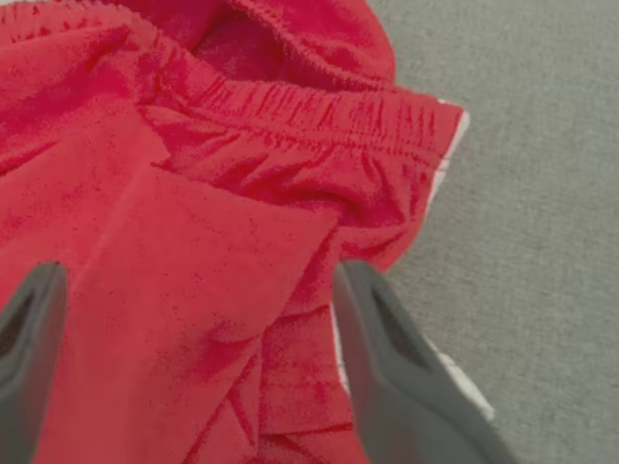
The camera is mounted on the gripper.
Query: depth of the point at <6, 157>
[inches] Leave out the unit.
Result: 6.6
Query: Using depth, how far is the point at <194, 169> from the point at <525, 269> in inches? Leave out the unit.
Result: 4.2
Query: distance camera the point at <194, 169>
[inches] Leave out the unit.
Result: 6.7
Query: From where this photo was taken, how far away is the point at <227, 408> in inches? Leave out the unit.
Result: 5.8
